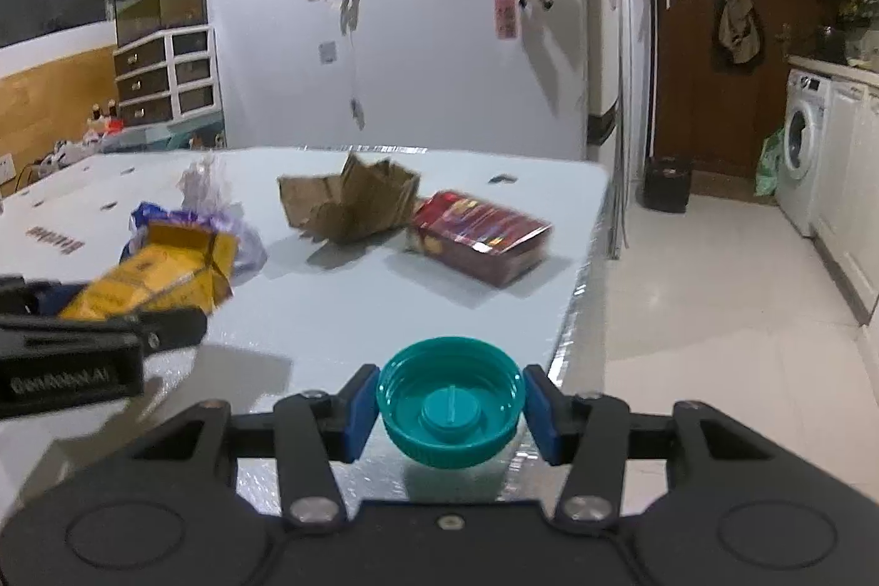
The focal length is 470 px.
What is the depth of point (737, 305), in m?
1.48
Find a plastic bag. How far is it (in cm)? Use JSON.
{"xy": [766, 180], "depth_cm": 238.7}
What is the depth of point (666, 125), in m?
2.66
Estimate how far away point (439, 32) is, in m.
0.98
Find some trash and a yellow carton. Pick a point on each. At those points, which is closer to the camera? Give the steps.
Trash: at (349, 206), depth ≈ 33.1 cm
Yellow carton: at (182, 265), depth ≈ 19.0 cm
Comparison: 19.0 < 33.1
Closer: yellow carton
